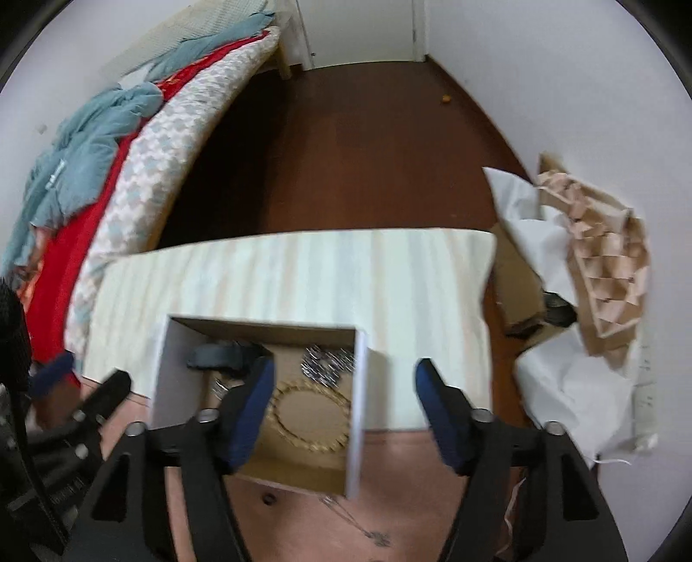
Estimate how far from the lens the spot at x=305, y=509 is. Measure in cm. Leave out the unit. -> 19.0
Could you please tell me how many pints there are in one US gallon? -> 8 pints
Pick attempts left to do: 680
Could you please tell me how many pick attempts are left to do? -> 680 pick attempts
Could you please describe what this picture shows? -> A gripper is held over a table with an open box containing a gold-coloured beaded loop, a silver chain and a dark item, in a room with a bed on the left and packing paper on the floor at the right.
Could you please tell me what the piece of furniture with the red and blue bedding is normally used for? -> Sleeping or resting
please estimate depth for the open cardboard box at x=358, y=389
Measure in cm. Leave out the unit. -> 16.5
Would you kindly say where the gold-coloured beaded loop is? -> Inside the open box
